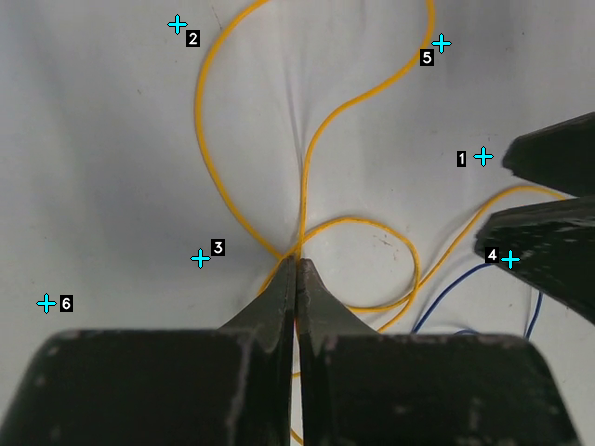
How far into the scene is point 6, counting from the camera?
129 mm
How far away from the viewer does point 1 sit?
180 mm
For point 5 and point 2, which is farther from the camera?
point 5
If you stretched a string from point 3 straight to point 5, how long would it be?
141 mm
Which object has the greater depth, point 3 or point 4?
point 3
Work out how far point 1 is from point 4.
98 mm
